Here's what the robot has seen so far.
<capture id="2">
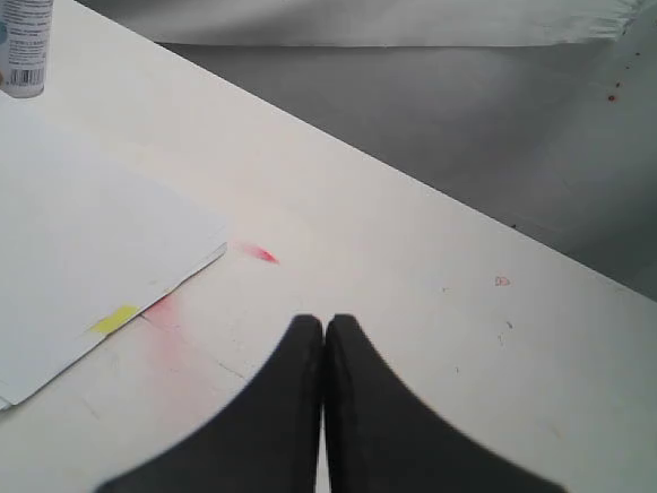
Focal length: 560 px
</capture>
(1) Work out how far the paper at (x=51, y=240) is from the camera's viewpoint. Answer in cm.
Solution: 37.0 cm
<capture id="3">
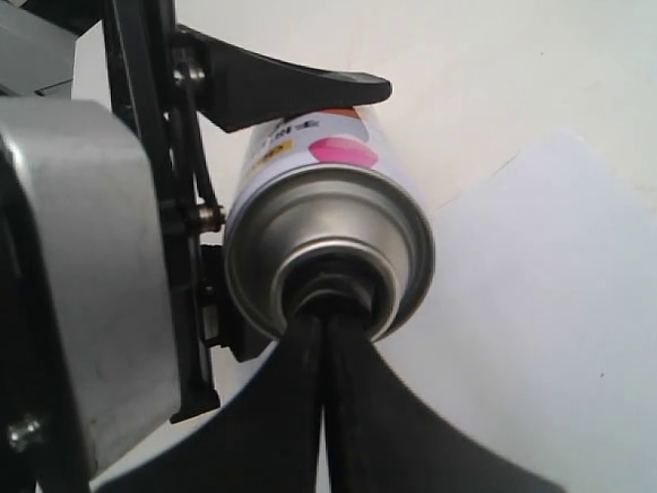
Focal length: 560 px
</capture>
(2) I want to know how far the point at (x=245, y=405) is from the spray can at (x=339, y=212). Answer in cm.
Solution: 6.4 cm
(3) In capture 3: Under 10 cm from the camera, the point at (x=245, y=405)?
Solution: yes
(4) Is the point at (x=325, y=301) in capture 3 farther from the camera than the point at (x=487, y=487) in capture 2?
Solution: yes
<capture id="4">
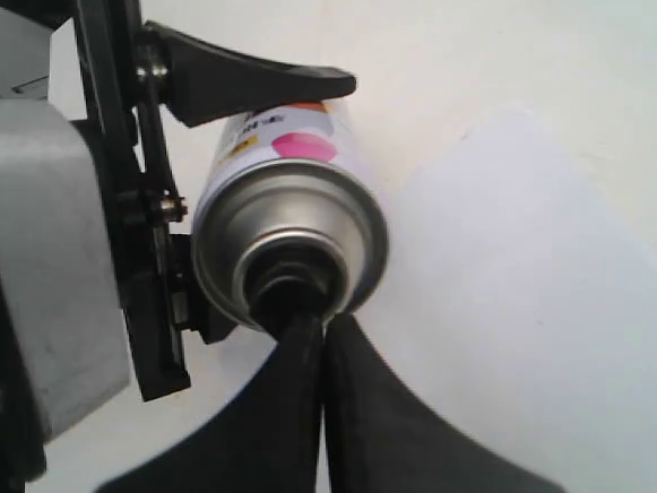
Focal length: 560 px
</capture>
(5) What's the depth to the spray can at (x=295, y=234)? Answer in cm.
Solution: 13.8 cm
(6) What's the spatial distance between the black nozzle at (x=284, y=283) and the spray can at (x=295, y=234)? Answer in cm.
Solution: 1.3 cm
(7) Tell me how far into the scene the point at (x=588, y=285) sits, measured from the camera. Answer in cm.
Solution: 25.0 cm
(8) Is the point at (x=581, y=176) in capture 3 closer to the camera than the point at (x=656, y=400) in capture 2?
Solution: yes
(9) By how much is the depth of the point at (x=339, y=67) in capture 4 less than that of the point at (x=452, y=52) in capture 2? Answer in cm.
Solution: 43.5 cm
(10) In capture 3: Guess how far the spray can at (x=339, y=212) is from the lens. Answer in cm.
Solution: 13.4 cm
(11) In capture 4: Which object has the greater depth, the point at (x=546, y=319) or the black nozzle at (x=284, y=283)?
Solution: the point at (x=546, y=319)
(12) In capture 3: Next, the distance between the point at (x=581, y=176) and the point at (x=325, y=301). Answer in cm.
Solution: 19.9 cm
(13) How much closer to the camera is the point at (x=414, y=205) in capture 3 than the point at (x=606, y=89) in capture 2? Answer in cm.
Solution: 67.9 cm
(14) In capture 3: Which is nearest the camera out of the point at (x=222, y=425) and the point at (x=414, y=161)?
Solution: the point at (x=222, y=425)
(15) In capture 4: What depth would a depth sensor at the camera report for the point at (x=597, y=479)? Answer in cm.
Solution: 21.9 cm
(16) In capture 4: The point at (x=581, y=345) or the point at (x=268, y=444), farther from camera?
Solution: the point at (x=581, y=345)
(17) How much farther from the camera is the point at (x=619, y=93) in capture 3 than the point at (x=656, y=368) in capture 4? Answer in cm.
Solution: 6.2 cm
